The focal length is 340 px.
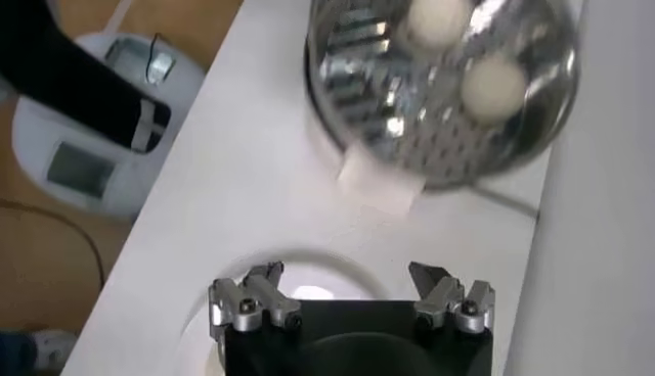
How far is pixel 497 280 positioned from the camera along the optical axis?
0.53 meters

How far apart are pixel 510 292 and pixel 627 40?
17.50 inches

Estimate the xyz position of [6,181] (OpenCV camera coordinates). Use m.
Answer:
(-1.063, -0.035, 1.103)

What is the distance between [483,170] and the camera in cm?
34.7

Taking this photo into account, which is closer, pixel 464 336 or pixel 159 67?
pixel 464 336

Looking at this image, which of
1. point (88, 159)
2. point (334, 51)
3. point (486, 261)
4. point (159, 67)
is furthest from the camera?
point (159, 67)

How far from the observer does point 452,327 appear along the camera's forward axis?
154 mm

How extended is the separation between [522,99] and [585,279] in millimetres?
262

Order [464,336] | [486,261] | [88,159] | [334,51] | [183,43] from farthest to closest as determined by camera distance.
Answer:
[183,43]
[88,159]
[486,261]
[334,51]
[464,336]

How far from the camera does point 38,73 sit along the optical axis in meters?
0.67

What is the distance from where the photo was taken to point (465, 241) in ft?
1.76

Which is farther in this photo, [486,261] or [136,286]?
[486,261]

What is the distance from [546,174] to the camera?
1.891 ft

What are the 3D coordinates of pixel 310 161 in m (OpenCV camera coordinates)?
(-0.032, -0.047, 0.531)

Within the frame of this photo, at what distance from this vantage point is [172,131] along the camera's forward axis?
3.349 feet

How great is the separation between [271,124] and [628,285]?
0.51 metres

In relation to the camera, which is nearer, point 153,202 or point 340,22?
point 340,22

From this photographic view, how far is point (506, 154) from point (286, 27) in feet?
1.34

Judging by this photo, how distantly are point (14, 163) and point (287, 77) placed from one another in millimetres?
1120

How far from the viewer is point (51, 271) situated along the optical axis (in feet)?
3.55

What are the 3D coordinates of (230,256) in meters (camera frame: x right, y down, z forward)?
(-0.145, 0.094, 0.489)

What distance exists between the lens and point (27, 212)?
1101 mm

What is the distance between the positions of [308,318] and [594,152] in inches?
22.11
